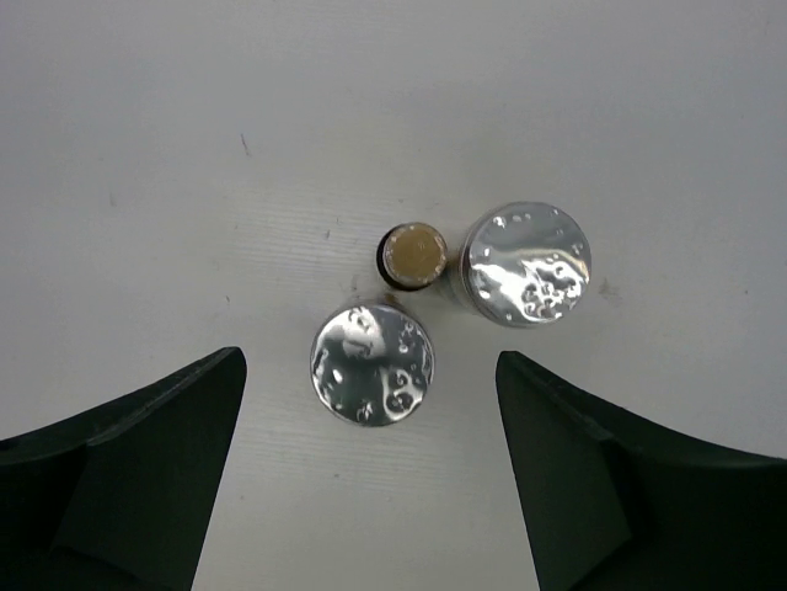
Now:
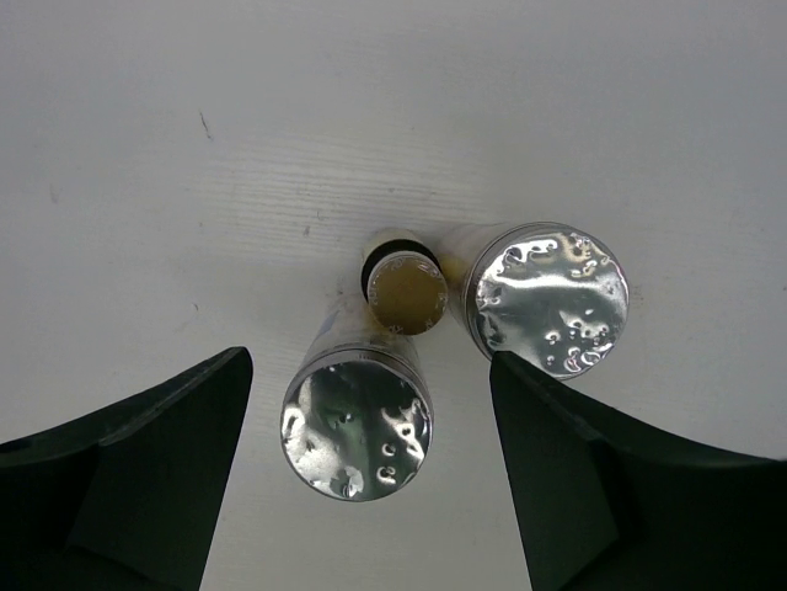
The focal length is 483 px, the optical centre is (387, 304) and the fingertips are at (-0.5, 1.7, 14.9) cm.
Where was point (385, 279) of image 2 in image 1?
[398, 242]
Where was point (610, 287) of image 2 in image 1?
[576, 251]
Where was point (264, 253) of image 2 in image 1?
[290, 253]
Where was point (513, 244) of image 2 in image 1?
[499, 216]
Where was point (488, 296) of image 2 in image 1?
[479, 255]
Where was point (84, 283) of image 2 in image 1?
[131, 277]
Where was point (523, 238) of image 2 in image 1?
[506, 209]
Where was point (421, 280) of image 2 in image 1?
[425, 241]
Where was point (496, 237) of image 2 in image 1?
[486, 212]
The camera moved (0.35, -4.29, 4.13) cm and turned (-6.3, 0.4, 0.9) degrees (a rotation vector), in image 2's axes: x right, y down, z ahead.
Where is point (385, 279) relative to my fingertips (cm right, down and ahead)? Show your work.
Same point in image 1: (398, 242)
Lens distortion: small
Corrected for the turn = (398, 242) rotated by (6.3, -0.4, -0.9) degrees = (393, 187)
Parallax in y = 187 - 279 = -92 px
Pixels from centre = 187 - 304 = -117 px
Depth = (focal length × move down - pixels from centre × move ahead) / parallax = (483 × (-4.29) - (-117) × 4.13) / (-92) = (-2072.07 - (-483.21)) / (-92) = -1588.86 / (-92) = 17.3 cm
Right of the camera = (x - centre x) × depth / focal length = (385 - 387) × 17.3 / 483 = -0.1 cm
Down from the camera = (y - centre y) × depth / focal length = (279 - 304) × 17.3 / 483 = -0.9 cm
From the fingertips = (right, down, depth) - fingertips = (-0.1, -0.9, 17.3) - (-0.5, 1.7, 14.9) = (0.4, -2.6, 2.4) cm
Is that point where the fingertips would close? no
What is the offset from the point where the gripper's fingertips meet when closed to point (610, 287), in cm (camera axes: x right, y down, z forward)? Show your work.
Same point in image 1: (576, 251)
Lens distortion: small
Corrected for the turn = (576, 251) rotated by (6.3, -0.4, -0.9) degrees = (574, 194)
Parallax in y = 194 - 287 = -93 px
Pixels from centre = 194 - 304 = -110 px
Depth = (focal length × move down - pixels from centre × move ahead) / parallax = (483 × (-4.29) - (-110) × 4.13) / (-93) = (-2072.07 - (-454.3)) / (-93) = -1617.77 / (-93) = 17.4 cm
Right of the camera = (x - centre x) × depth / focal length = (610 - 387) × 17.4 / 483 = 8.0 cm
Down from the camera = (y - centre y) × depth / focal length = (287 - 304) × 17.4 / 483 = -0.6 cm
From the fingertips = (right, down, depth) - fingertips = (8.0, -0.6, 17.4) - (-0.5, 1.7, 14.9) = (8.5, -2.3, 2.5) cm
Is that point where the fingertips would close? no
